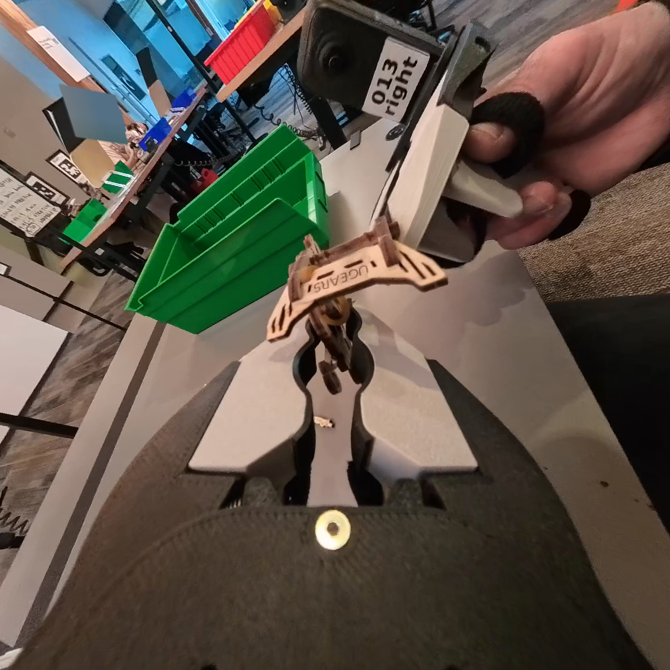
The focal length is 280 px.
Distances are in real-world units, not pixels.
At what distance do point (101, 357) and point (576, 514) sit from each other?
12.104 ft

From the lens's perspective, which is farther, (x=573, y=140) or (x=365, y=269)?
(x=573, y=140)

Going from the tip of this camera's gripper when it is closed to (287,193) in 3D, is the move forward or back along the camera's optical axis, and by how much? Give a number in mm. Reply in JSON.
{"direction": "forward", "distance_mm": 319}

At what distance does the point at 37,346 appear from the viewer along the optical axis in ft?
11.72

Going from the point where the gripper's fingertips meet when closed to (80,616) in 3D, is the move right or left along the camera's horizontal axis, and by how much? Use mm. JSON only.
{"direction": "left", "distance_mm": 39}

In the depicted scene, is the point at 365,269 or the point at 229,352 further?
the point at 229,352

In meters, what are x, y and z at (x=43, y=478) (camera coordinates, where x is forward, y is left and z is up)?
(2.169, 2.247, -1.108)

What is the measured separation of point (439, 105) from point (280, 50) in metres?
1.58

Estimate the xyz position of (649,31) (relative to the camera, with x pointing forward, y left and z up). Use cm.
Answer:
(12.4, -13.8, 13.3)

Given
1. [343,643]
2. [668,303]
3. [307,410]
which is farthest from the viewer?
[668,303]

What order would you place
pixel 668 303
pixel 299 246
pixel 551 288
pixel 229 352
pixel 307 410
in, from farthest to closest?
pixel 551 288
pixel 229 352
pixel 299 246
pixel 668 303
pixel 307 410

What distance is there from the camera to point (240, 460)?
0.06 metres

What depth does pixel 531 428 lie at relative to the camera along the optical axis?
16.7cm

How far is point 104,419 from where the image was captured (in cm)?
49.6

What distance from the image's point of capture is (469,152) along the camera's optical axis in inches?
5.01

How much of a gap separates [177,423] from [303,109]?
13.207ft

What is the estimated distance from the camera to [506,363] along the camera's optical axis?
0.19 m

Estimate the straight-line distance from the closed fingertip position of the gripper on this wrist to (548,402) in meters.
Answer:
0.14

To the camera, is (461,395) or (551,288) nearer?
(461,395)

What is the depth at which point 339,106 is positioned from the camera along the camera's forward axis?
2580mm

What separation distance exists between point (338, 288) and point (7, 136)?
825.3 cm

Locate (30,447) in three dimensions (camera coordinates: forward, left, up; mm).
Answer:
(2673, 2896, -1070)

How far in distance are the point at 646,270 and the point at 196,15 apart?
6919mm

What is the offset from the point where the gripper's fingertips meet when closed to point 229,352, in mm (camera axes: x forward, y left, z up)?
(230, 143, -39)

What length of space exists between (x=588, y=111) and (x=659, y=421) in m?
0.16

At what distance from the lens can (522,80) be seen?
13.4 centimetres

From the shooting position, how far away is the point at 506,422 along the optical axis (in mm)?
175
